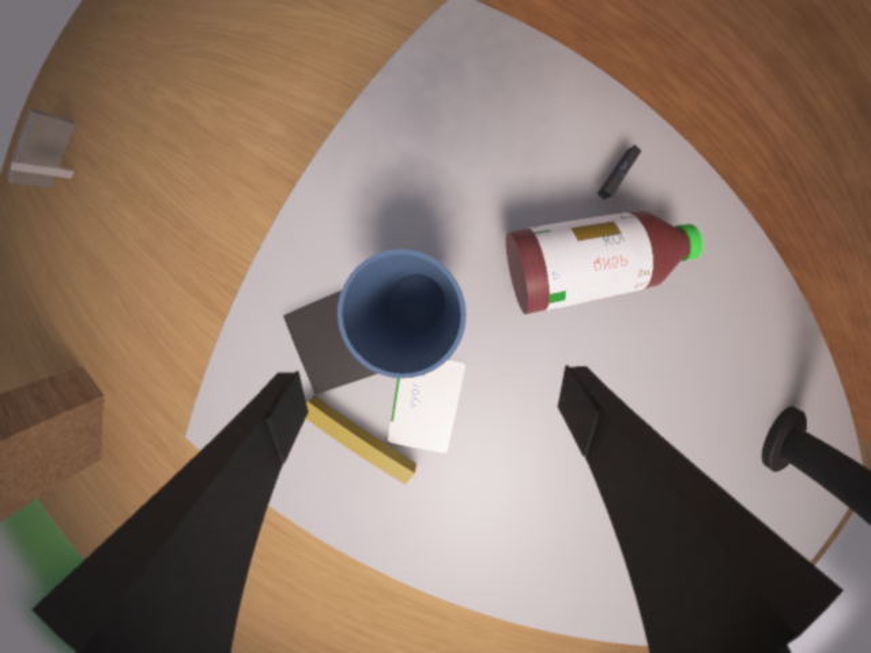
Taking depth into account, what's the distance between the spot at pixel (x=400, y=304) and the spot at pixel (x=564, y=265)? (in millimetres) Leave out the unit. 130
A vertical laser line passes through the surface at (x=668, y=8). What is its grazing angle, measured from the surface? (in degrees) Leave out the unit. 0
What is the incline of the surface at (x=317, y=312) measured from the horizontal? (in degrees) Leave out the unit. 0
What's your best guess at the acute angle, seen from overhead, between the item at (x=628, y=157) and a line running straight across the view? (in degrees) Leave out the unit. 54
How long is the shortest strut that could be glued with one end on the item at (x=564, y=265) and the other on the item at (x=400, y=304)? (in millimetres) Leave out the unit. 44
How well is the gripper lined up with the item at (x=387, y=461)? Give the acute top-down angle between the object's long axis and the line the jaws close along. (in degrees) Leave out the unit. 36
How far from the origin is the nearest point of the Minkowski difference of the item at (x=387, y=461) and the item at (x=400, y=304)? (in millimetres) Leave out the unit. 93
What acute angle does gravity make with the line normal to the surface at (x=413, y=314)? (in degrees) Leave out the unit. 0
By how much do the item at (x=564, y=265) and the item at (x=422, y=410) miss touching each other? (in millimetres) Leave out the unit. 66
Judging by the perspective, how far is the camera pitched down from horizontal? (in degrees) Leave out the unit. 81
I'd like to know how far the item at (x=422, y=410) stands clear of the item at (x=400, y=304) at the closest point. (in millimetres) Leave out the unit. 16
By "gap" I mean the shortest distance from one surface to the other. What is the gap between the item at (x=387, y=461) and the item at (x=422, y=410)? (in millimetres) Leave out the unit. 5
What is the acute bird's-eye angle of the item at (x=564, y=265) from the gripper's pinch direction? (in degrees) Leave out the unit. 12
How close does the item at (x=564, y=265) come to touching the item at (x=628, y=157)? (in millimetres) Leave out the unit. 18
